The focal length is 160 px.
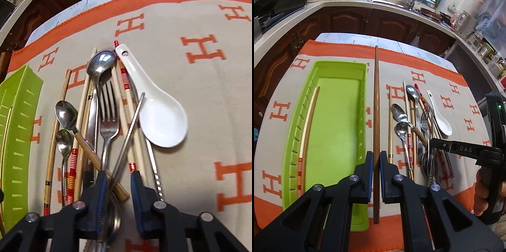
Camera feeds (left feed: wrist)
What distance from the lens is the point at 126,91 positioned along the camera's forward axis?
0.165 m

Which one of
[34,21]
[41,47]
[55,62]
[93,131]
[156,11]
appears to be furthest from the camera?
[34,21]

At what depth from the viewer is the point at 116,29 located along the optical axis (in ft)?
0.701

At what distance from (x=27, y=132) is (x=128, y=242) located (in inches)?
8.17

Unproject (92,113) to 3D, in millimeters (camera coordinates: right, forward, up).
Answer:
(-37, 175, 15)

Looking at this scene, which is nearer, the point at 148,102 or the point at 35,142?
the point at 148,102

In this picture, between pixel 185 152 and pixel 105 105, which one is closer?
pixel 185 152

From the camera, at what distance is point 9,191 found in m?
0.158

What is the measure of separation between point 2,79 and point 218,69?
2.038ft

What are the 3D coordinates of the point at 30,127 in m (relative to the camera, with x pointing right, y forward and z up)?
(-0.151, 0.216, -0.001)

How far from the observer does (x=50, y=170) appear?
17.7 cm

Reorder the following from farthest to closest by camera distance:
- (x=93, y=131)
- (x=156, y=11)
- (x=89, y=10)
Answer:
(x=89, y=10)
(x=156, y=11)
(x=93, y=131)

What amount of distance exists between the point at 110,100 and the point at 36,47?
1.001 ft

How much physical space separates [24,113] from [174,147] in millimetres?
216

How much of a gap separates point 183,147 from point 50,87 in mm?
219

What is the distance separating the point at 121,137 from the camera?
6.20 inches

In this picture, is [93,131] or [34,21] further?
[34,21]

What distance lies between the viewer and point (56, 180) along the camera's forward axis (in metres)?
0.173

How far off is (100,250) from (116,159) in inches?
3.82

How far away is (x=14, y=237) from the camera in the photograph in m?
0.045

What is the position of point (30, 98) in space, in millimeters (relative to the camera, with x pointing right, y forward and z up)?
(-155, 218, 47)

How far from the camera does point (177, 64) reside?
15.8 cm

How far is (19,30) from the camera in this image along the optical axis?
0.474m
